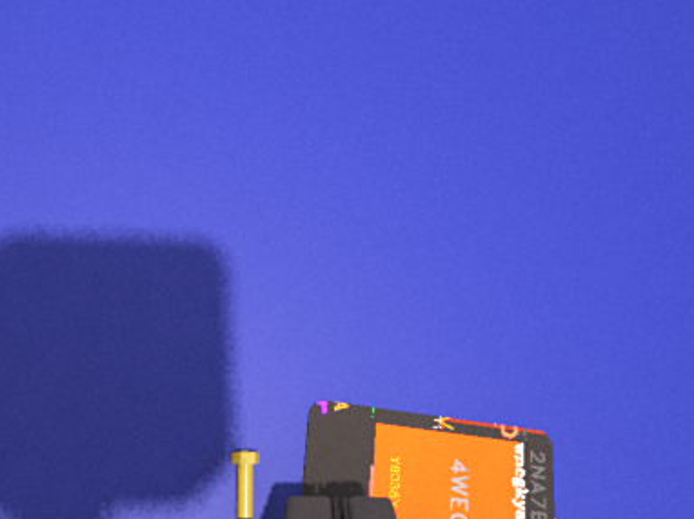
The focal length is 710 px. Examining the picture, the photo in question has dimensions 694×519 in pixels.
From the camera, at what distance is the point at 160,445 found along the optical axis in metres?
0.13

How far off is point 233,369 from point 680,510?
10.3 centimetres

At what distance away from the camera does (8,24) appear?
0.15 metres

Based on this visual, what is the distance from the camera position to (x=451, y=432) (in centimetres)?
15.1

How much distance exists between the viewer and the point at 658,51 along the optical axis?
0.673 feet

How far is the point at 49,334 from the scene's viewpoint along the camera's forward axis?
0.13 m

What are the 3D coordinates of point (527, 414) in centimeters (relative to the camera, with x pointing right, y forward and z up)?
(3.8, 15.9, -3.3)

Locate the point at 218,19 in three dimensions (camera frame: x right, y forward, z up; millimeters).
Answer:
(-30, 164, 56)

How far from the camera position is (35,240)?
13.5cm

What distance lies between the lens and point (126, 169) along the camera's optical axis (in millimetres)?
146

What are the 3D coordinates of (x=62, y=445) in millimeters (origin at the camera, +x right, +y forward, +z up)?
(-52, 127, -34)

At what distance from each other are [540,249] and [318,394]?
6.5 cm

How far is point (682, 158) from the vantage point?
0.20m

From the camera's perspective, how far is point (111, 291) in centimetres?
13.8
